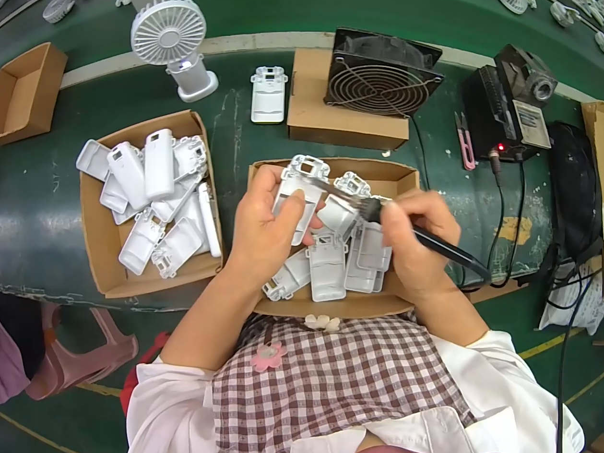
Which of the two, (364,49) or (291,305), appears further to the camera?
(291,305)

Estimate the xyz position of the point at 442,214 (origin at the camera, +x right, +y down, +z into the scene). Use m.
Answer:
(0.128, -0.010, 0.248)

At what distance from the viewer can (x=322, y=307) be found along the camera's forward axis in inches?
15.08

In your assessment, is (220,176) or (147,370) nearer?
(147,370)

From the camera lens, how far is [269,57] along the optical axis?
0.41m

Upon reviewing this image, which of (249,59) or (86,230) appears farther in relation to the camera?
(249,59)

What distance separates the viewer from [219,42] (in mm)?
416

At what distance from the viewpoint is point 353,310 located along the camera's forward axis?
14.97 inches

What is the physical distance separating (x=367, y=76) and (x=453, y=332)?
33.3 cm

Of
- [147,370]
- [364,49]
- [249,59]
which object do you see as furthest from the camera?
[249,59]

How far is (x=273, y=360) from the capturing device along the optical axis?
27.2cm

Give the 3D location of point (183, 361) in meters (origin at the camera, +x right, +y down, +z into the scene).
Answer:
(-0.145, 0.165, 0.314)

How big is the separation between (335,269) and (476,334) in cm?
22.4

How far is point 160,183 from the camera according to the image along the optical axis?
346 mm

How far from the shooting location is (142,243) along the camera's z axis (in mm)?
390

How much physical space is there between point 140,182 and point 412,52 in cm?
37.1

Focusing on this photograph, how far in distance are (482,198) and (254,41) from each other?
0.47 m

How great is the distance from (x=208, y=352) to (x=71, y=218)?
33.7cm

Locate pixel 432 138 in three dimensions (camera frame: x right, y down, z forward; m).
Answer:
(0.208, -0.141, 0.427)

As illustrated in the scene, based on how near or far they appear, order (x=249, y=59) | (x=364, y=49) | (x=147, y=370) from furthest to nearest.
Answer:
1. (x=249, y=59)
2. (x=147, y=370)
3. (x=364, y=49)

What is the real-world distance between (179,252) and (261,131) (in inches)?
8.18

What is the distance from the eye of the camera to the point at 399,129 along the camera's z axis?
1.221 feet

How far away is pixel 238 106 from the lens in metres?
0.42
